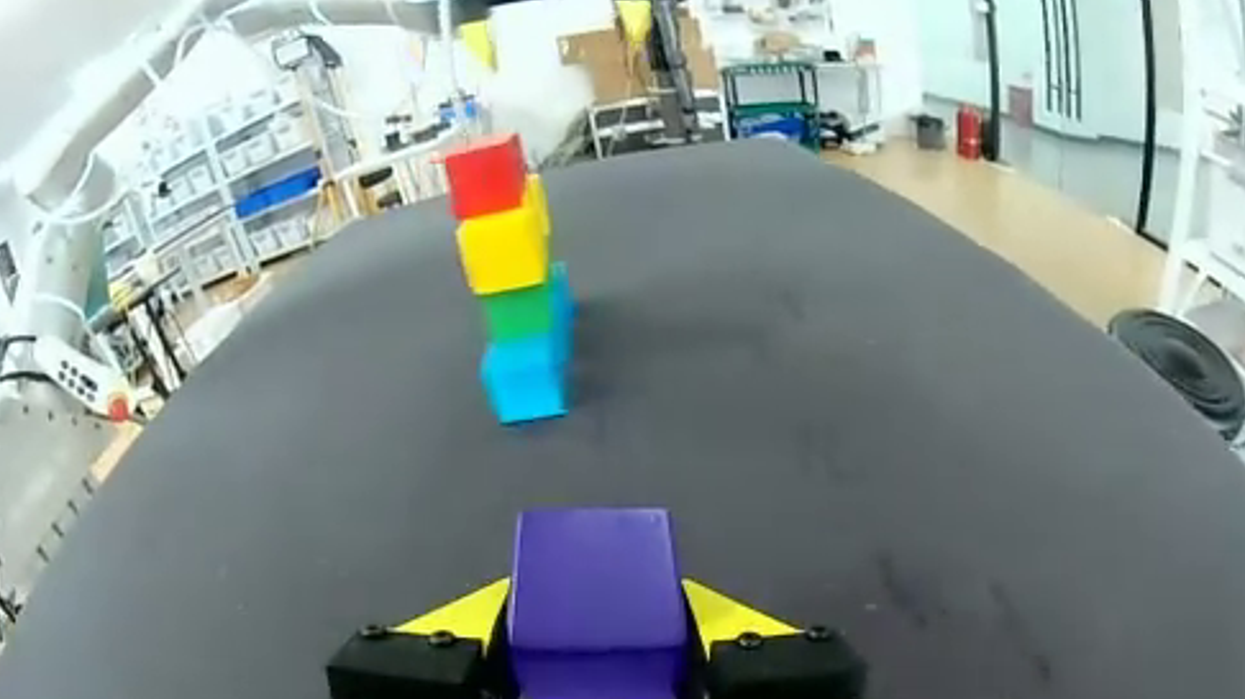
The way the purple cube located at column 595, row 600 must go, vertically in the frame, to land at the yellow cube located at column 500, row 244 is up.
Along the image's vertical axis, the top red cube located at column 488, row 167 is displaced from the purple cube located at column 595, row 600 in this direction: up.
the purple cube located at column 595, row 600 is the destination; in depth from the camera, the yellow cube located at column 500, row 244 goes closer
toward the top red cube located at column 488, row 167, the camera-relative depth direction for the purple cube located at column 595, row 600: farther
